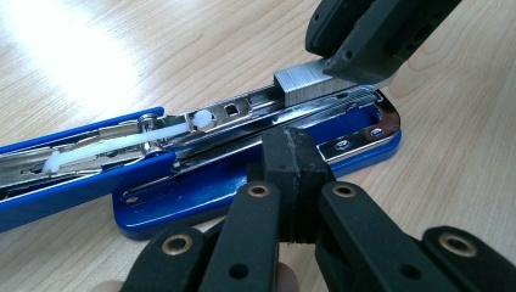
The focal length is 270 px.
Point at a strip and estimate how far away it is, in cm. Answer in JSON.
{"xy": [304, 85], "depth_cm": 10.0}
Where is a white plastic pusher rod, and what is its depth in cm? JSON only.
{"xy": [122, 142], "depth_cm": 9.4}
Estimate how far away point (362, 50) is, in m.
0.082
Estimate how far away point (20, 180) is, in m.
0.085
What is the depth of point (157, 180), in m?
0.100
